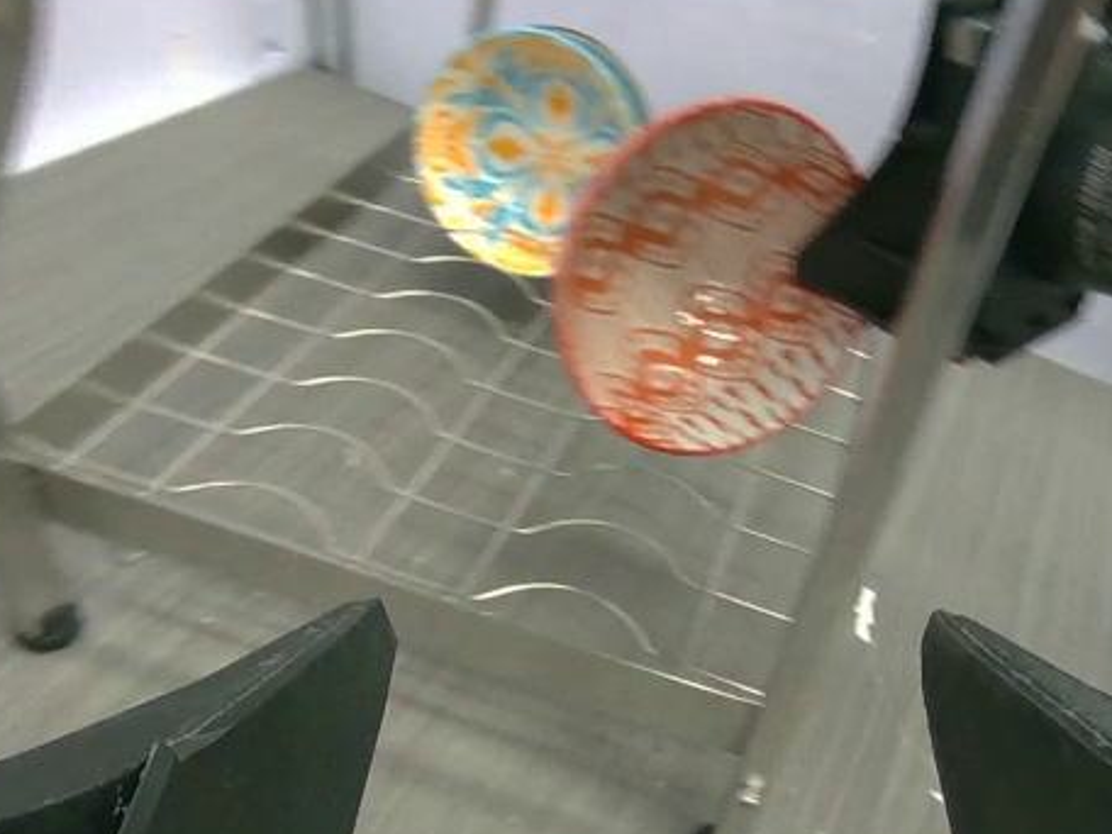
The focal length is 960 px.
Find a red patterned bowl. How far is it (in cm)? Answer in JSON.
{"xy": [698, 349], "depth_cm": 35.4}
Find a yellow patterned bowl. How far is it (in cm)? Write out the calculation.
Pixel: (530, 110)
Opposite edges: (453, 240), (579, 37)
Size in the image = √((579 - 453)² + (240 - 37)²) = 239 px
Physical size ≈ 12.3 cm
Depth = focal length · physical size / size in the image = 960 · 12.3 / 239 = 49.4 cm
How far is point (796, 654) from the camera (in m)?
0.252
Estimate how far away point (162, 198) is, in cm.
57.2
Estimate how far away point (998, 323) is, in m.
0.264
